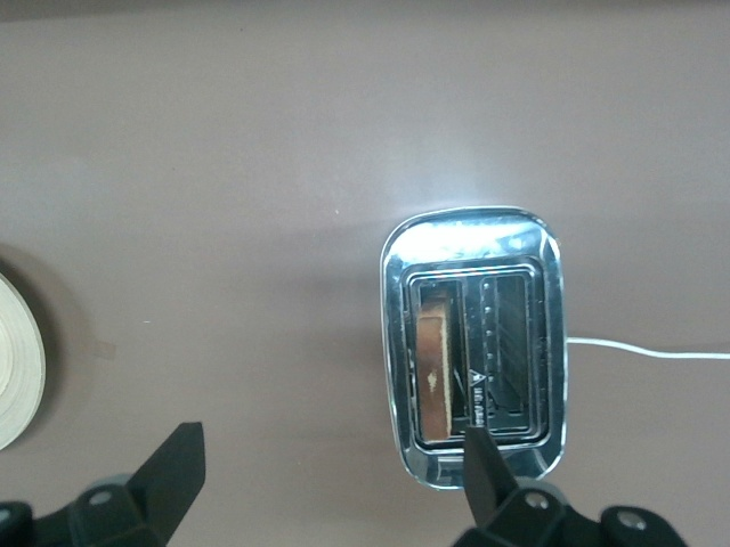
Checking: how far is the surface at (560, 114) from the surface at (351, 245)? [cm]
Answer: approx. 29.8 cm
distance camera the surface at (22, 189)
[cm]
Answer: approx. 57.3 cm
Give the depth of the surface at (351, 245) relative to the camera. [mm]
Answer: approx. 559 mm
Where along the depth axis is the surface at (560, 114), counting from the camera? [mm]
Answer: approx. 527 mm
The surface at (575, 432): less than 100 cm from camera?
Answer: yes
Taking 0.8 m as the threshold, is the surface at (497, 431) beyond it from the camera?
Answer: no
